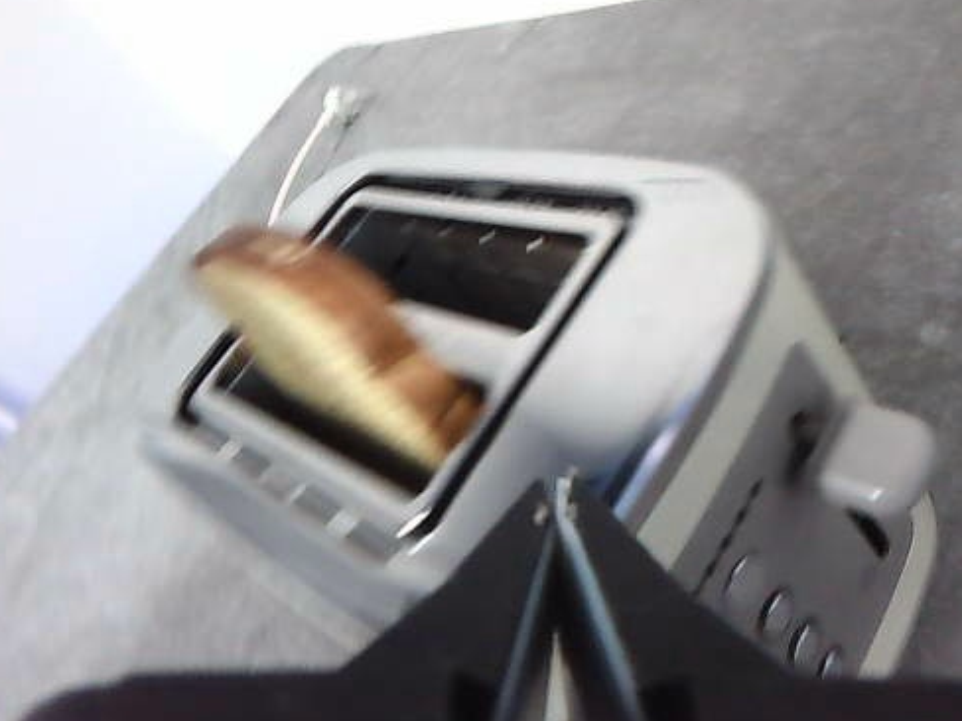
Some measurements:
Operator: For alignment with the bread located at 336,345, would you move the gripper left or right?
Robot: left
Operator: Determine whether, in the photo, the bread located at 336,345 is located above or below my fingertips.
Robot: above
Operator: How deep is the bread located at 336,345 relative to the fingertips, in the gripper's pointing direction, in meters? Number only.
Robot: 0.12
